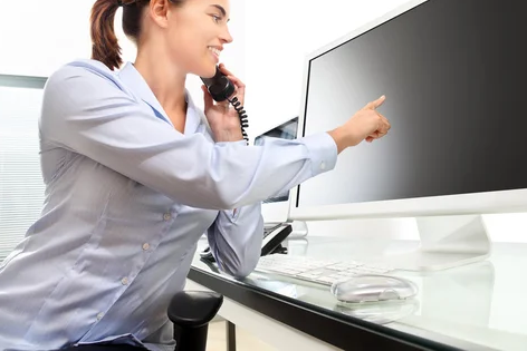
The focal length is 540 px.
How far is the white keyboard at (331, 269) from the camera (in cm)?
99.3
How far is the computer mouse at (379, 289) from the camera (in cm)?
73.4
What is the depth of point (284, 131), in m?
1.897
